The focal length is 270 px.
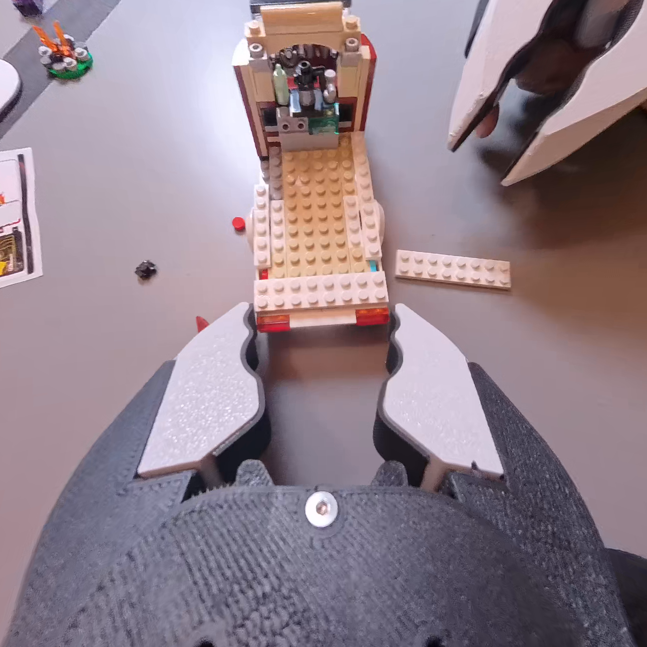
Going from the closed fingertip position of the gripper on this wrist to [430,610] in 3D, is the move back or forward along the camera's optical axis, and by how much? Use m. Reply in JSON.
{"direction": "back", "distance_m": 0.105}

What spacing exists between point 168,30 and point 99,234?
17.8 centimetres

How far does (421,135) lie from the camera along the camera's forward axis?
0.601 ft

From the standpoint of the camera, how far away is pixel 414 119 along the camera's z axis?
0.187m

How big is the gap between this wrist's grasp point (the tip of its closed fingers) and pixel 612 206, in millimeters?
192

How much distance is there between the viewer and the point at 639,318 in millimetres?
150

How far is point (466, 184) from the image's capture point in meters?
0.173

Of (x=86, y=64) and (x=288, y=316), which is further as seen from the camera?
(x=86, y=64)

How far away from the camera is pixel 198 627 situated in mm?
38

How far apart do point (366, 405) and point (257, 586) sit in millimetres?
104

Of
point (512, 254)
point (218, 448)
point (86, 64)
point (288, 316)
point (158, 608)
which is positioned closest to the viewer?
point (158, 608)

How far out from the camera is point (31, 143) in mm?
181

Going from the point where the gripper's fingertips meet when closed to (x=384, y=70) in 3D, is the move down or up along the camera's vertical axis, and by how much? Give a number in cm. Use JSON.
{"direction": "up", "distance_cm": 17.6}

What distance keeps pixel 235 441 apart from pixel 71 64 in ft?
0.957

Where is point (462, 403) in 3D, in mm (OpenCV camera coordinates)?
(38, 22, 75)

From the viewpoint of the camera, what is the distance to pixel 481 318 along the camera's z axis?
0.151 m

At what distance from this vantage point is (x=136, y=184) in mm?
174

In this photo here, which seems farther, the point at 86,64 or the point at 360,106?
the point at 86,64

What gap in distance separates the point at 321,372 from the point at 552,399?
0.120 meters

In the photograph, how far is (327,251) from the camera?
0.454ft

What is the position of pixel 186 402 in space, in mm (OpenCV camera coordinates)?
(-38, 22, 75)

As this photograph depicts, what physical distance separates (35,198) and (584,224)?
1.116ft

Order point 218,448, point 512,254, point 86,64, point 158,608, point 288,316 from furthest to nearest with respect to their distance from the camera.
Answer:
1. point 86,64
2. point 512,254
3. point 288,316
4. point 218,448
5. point 158,608

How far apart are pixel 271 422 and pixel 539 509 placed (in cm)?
10.9

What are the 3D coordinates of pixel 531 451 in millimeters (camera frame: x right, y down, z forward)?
(49, 30, 64)

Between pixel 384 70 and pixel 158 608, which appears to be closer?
pixel 158 608

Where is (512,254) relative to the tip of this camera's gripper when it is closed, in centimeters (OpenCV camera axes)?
(11.2, -3.2, 1.7)
